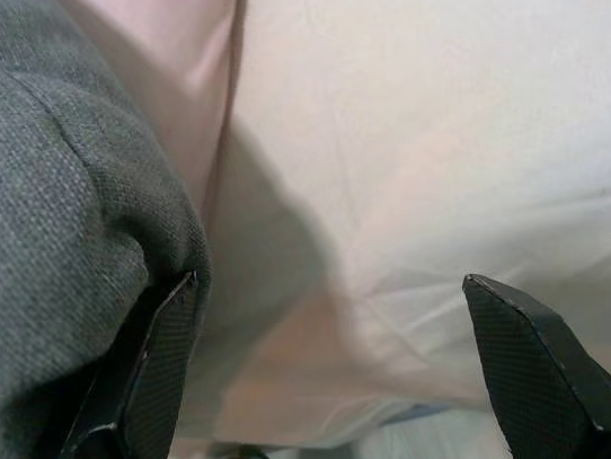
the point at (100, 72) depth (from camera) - 0.12 metres.
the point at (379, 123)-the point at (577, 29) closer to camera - The point at (577, 29).
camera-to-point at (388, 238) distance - 0.17 metres.
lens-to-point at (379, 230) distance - 0.18 metres.
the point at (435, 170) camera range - 0.16 metres.
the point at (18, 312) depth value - 0.07 metres.
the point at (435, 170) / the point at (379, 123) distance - 0.03 metres.
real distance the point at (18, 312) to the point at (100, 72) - 0.08 metres.
